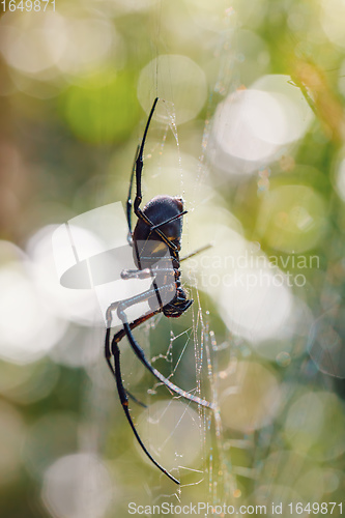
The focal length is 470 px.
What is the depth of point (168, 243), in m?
0.13
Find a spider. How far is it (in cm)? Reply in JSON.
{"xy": [145, 256], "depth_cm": 13.9}
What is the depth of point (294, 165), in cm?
17.3
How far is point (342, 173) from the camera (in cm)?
16.2
